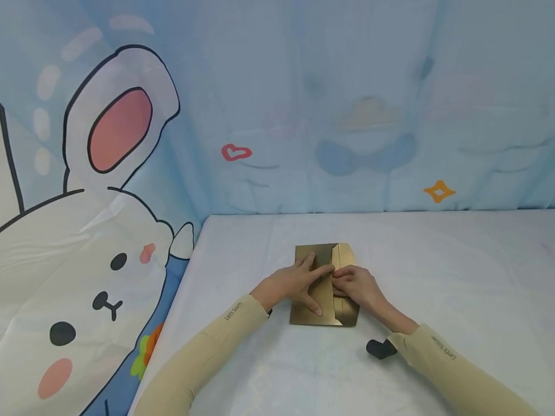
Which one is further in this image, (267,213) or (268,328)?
(267,213)

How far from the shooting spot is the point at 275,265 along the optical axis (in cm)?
71.4

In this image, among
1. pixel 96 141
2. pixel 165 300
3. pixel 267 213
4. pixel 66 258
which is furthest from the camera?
pixel 267 213

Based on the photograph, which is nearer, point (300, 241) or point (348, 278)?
point (348, 278)

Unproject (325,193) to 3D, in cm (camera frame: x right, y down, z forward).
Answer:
(12.7, -4.3, 75.9)

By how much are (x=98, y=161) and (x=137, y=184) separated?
0.093 m

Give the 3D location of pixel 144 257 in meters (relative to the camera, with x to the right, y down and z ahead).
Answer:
(-0.295, 0.123, 0.613)

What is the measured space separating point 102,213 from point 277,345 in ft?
1.457

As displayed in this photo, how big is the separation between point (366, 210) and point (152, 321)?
2.041 ft

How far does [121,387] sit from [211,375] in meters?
0.240

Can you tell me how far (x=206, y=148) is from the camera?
0.655 m

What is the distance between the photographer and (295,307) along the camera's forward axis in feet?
2.091

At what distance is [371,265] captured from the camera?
2.314 feet

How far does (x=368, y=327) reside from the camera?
0.589 meters

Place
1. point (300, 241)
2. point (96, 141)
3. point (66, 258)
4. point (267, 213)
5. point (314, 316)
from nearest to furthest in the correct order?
point (66, 258)
point (96, 141)
point (314, 316)
point (300, 241)
point (267, 213)

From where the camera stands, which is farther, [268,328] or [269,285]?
[268,328]

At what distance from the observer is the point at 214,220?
0.883 metres

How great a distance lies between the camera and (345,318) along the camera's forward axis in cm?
60.3

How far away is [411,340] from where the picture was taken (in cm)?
46.1

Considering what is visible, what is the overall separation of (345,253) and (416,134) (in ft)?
1.059

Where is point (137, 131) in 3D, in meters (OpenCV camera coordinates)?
(-0.269, -0.163, 0.531)

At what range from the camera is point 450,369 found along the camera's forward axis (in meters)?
0.429

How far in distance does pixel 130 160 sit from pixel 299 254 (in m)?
0.462
